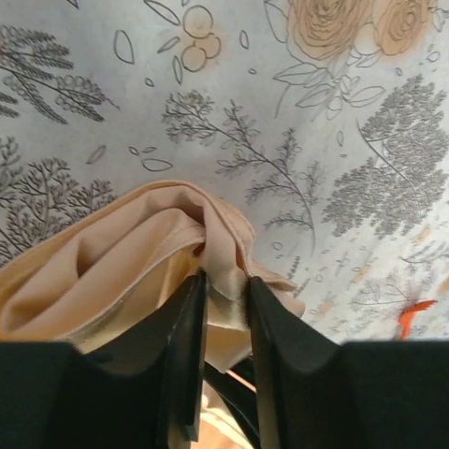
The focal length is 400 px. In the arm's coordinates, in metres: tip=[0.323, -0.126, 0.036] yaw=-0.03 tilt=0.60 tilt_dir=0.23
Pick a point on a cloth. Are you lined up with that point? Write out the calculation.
Cloth: pixel (93, 280)
Going straight down, the gripper lands at: (191, 240)
Offset right in the image ≈ -0.044 m
Offset up in the image ≈ 0.023 m (measured parallel to the ground, though from here the point appears below the landing spot)
Image right, in the arm's axes = (cos(yaw), sin(yaw)) = (cos(-0.03), sin(-0.03)) = (1.000, -0.030)
Image up, in the arm's axes = (-sin(yaw), cos(yaw)) = (0.030, 1.000)
Move = offset right * image right + offset up * image up = -0.044 * (1.000, -0.030) + 0.023 * (0.030, 1.000) = (-0.043, 0.024) m
Target = tip + move = (0.323, -0.126) + (-0.043, 0.024) = (0.280, -0.102) m
Distance to move = sqrt((-0.043)^2 + 0.024^2) = 0.049 m
Lined up (within 0.02 m)? 0.049 >= 0.02, so no
